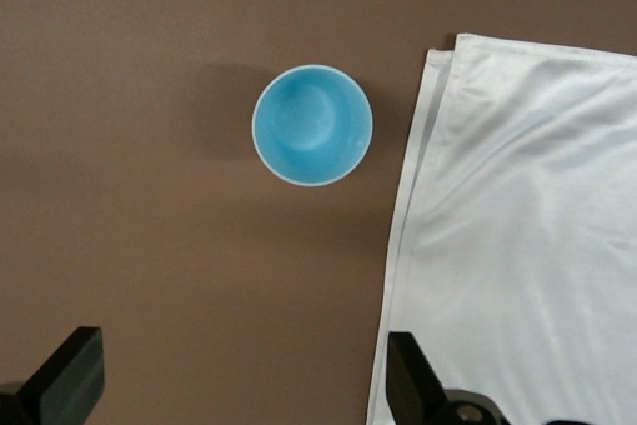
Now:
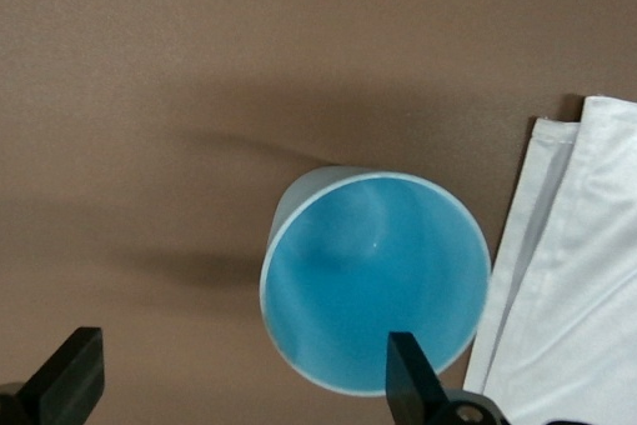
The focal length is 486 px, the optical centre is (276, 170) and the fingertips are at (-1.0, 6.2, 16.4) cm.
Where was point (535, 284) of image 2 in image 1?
[433, 155]
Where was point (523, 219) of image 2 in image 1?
[424, 114]
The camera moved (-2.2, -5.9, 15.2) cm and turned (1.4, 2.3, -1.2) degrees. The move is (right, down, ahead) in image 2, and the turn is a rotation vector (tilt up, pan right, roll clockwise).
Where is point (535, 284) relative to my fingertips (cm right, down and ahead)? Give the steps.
Same point in image 1: (433, 155)
Lens distortion: small
Without the rotation = (433, 155) rotated by (-1.4, -2.3, 1.2) degrees = (412, 170)
Disparity in x = 412 - 535 = -123 px
Pixels from centre = 412 - 276 = 136 px
Depth = (focal length · move right - pixels from centre · move ahead) / disparity = (486 · (-2.2) - 136 · 15.2) / (-123) = (-1069.2 - 2067.2) / (-123) = -3136.4 / (-123) = 25.5 cm
Right of the camera = (x - centre x) · depth / focal length = (535 - 276) · 25.5 / 486 = 13.6 cm
Down from the camera = (y - centre y) · depth / focal length = (284 - 170) · 25.5 / 486 = 6.0 cm
Offset = (right, down, depth) - fingertips = (13.6, 6.0, 25.5) - (-1.0, 6.2, 16.4) = (14.6, -0.2, 9.1) cm
Between the fingers? no
